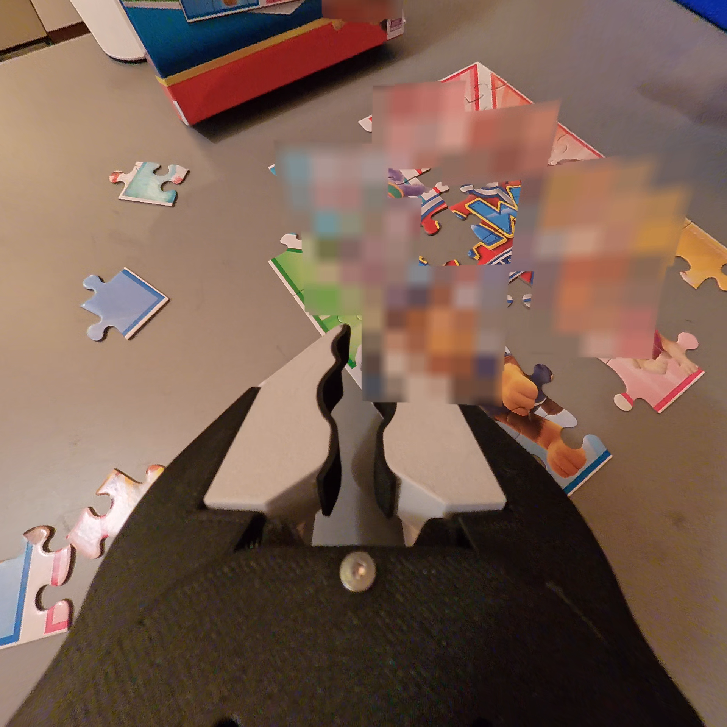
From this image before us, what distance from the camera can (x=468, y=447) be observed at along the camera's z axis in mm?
77

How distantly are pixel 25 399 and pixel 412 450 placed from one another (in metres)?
0.207

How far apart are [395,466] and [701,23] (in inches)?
18.10

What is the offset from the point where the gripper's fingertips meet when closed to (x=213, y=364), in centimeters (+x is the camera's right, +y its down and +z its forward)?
(-8.2, 1.5, 1.3)

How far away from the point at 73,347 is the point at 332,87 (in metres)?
0.256

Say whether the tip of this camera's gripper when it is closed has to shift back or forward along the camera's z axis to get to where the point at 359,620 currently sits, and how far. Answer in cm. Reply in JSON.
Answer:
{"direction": "back", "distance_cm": 10.8}

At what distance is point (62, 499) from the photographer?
0.474 feet

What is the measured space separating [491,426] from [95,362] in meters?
0.200

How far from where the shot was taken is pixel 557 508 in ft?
0.209

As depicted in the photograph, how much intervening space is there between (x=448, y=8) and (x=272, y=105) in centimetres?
18.9

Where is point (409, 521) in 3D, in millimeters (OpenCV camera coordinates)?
(11, 38, 74)

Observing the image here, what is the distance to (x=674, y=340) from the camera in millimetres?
169

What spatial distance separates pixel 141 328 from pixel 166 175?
0.375 ft

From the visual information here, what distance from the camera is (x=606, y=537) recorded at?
0.455 feet

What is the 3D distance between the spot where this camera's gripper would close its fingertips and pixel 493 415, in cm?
7.8

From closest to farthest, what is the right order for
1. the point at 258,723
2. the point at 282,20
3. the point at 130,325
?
the point at 258,723 → the point at 130,325 → the point at 282,20

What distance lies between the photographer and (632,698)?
0.038 metres

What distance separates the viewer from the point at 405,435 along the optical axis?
8.0cm

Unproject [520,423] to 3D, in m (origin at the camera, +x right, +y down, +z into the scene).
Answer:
(0.080, 0.031, 0.155)

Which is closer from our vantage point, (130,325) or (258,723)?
(258,723)

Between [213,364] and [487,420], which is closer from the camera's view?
[487,420]

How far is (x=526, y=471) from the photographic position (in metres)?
0.071

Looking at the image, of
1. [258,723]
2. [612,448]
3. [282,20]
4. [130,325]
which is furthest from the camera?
[282,20]

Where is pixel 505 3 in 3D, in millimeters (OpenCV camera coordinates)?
(126, -319, 271)

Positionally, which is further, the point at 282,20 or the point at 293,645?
the point at 282,20

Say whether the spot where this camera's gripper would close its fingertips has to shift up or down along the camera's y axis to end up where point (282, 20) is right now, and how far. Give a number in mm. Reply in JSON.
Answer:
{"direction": "up", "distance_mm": 205}

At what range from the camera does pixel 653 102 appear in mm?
229
